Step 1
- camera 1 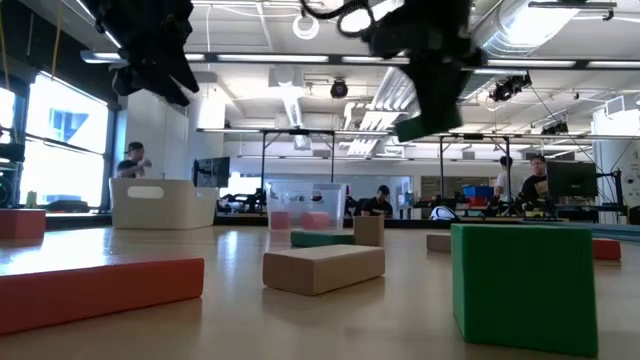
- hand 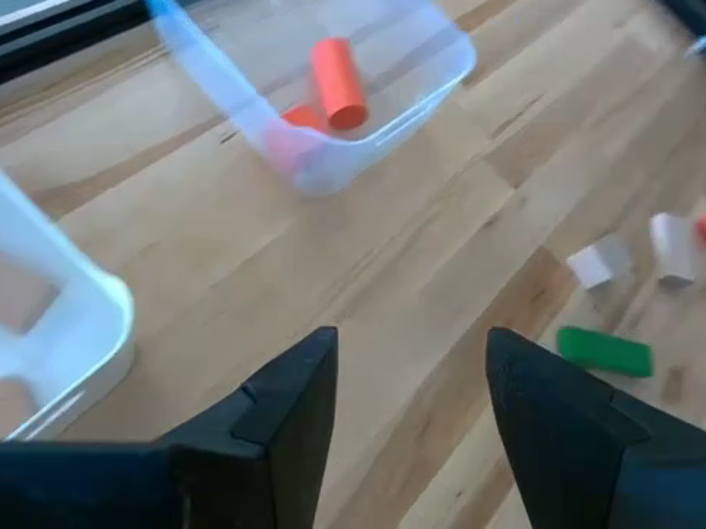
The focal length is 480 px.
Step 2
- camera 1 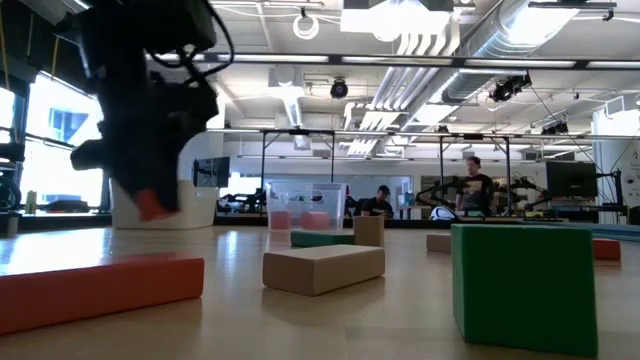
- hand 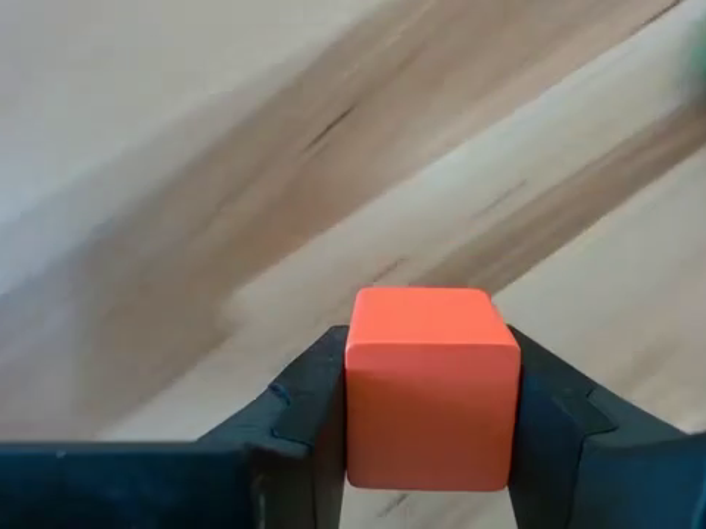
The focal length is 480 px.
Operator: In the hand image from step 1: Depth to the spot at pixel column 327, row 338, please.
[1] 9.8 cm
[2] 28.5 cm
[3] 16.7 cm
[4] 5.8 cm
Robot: 1
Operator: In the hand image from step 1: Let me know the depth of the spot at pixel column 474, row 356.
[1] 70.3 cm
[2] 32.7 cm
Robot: 2
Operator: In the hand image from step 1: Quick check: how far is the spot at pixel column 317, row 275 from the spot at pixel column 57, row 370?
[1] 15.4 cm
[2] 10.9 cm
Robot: 1
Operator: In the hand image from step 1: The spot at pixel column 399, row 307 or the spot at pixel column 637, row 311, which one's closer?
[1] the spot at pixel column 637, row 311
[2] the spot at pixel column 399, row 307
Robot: 2
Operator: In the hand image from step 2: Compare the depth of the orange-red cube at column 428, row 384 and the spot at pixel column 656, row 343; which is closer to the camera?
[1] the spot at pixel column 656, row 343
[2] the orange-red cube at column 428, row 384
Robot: 2
